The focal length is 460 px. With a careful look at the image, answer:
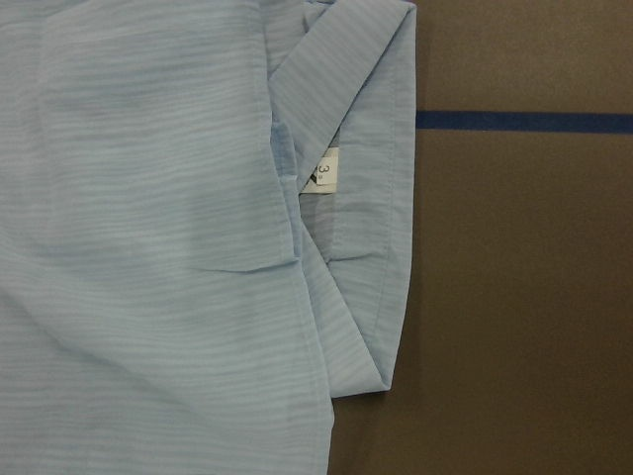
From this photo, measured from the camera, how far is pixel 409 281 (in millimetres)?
236

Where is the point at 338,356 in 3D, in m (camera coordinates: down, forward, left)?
(0.063, 0.237, -0.011)

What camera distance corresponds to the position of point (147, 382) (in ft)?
0.861

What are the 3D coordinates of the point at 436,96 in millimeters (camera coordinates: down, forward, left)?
(-74, 241, -63)

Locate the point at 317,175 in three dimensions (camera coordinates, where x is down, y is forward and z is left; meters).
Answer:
(-0.033, 0.251, 0.000)

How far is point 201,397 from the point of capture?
0.255m

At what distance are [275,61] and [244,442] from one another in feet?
0.699

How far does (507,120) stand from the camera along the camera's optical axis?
233 mm

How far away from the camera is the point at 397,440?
0.231 m

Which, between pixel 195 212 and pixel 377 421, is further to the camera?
pixel 195 212

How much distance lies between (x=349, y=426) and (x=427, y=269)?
0.090 meters

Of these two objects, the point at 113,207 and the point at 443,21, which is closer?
the point at 443,21

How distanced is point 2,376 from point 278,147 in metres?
0.224

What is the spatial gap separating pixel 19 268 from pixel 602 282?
1.090ft

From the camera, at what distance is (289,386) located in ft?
0.800

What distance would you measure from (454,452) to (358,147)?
0.529ft

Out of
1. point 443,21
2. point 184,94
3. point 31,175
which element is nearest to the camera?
point 443,21

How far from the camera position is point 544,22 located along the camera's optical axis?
233 mm

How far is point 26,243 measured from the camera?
29.0 cm

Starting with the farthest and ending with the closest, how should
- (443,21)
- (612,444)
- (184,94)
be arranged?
(184,94) > (443,21) > (612,444)

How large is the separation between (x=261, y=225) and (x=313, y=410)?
0.103m

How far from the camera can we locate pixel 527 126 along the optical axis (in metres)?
0.230

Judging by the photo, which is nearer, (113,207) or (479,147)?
(479,147)
